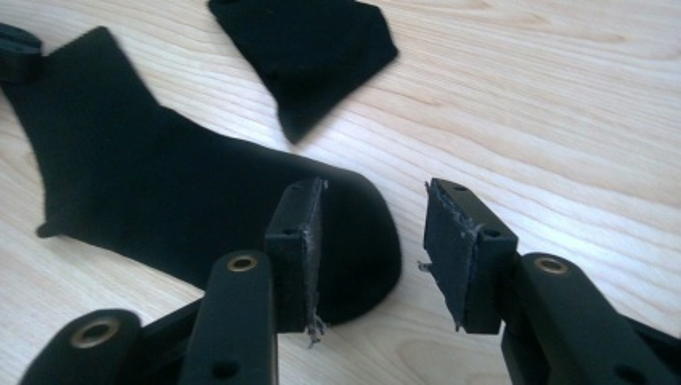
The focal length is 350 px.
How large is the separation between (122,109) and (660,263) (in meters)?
0.294

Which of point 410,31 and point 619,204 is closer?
point 619,204

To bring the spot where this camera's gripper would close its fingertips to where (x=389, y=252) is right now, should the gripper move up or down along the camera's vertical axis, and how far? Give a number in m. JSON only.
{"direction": "down", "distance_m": 0.022}

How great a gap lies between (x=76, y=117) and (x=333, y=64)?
159mm

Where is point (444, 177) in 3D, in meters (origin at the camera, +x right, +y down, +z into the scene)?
(0.054, -0.008, 0.183)

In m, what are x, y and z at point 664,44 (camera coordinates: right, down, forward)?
(0.199, -0.091, 0.214)

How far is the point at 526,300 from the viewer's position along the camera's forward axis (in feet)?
0.210

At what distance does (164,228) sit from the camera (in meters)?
0.176

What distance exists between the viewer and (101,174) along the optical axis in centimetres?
19.1

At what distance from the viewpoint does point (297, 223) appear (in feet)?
0.254

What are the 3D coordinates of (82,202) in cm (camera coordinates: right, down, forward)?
(-13.6, 0.6, 18.3)

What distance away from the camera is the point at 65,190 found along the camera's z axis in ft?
0.616

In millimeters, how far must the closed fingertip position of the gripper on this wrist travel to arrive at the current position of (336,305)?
62

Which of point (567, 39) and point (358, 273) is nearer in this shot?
point (358, 273)

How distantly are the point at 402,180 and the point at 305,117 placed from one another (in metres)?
0.063

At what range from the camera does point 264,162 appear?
0.191 m

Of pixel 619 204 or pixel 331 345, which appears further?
pixel 619 204

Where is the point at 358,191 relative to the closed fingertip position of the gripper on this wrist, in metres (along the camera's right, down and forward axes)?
(0.001, -0.007, 0.064)

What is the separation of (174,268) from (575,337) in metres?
0.163

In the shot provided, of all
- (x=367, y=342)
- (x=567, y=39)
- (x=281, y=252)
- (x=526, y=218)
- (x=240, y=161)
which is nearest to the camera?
(x=281, y=252)

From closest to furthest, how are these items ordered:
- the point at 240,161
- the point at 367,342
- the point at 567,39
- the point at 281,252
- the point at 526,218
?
the point at 281,252 → the point at 367,342 → the point at 526,218 → the point at 240,161 → the point at 567,39

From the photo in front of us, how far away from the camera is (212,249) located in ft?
0.559

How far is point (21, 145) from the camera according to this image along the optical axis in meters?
0.206

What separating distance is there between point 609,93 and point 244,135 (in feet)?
0.695

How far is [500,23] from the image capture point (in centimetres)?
23.0

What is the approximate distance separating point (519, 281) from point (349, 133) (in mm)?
141

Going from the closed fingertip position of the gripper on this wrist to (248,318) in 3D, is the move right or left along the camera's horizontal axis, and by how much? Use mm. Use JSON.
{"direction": "left", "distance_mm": 24}
